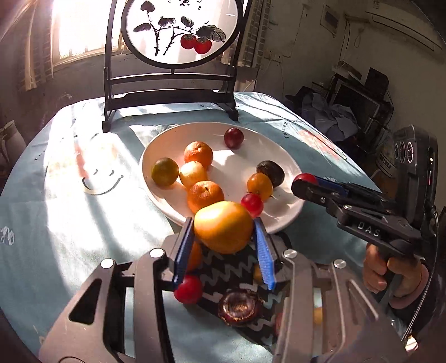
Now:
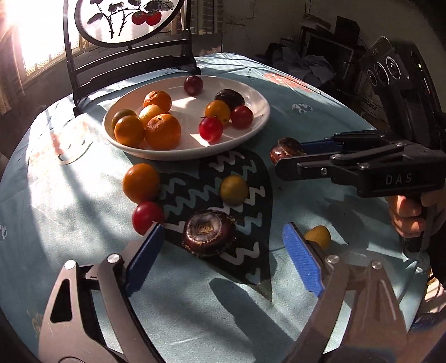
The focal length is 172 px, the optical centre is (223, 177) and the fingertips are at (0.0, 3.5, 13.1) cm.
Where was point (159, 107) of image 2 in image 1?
[203, 166]
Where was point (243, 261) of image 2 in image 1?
[262, 328]
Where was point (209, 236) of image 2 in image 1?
[243, 314]
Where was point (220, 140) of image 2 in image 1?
[258, 218]
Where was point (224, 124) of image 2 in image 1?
[264, 199]
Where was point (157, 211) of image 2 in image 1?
[199, 287]
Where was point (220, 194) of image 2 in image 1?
[253, 274]
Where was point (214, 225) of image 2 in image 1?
[248, 305]
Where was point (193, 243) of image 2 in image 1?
[230, 318]
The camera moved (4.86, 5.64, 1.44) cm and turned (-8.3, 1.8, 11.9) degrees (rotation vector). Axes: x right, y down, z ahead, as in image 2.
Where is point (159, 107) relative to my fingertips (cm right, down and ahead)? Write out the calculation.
Match in image 1: (203, 166)
Lens distortion: too large to triangulate
Estimated depth: about 23.0 cm
Right of the camera: about -9.5 cm
Down from the camera: about -10.5 cm
From the fingertips = (right, down, depth) - fingertips = (-9.5, -10.5, 23.0) - (0.0, 3.5, 13.1) = (-9.5, -14.0, 9.9) cm
Between the fingers? no
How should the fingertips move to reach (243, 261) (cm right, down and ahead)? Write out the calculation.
Match in image 1: (262, 328)
Lens distortion: too large to triangulate
Estimated depth: about 12.9 cm
Right of the camera: about 1.7 cm
Down from the camera: about 7.0 cm
From the fingertips = (right, down, depth) - fingertips = (1.7, 7.0, 12.9) - (0.0, 3.5, 13.1) = (1.7, 3.5, -0.2) cm
Between the fingers? no
